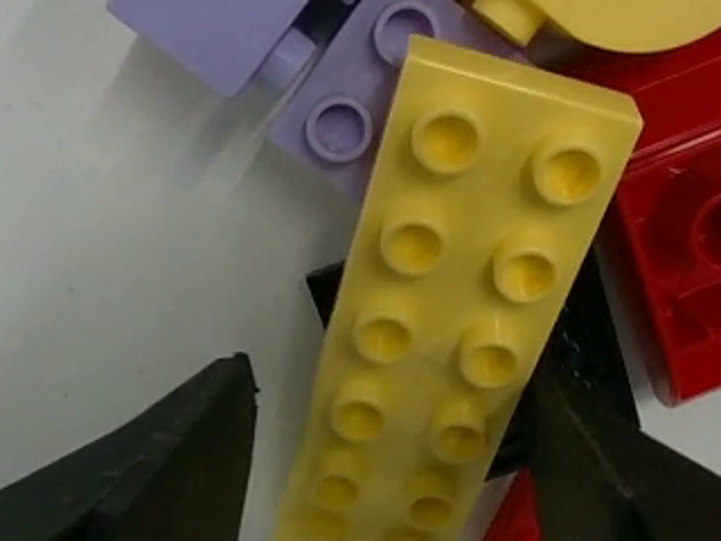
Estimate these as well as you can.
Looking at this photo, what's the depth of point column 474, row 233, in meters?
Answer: About 0.120 meters.
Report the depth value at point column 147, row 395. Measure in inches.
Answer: About 6.3 inches.
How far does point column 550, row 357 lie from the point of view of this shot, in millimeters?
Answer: About 149 millimeters.
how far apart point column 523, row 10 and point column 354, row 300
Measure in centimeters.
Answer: About 4.6 centimeters.
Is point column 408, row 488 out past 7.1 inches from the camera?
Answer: No.
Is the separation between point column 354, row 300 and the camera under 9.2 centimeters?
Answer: No.
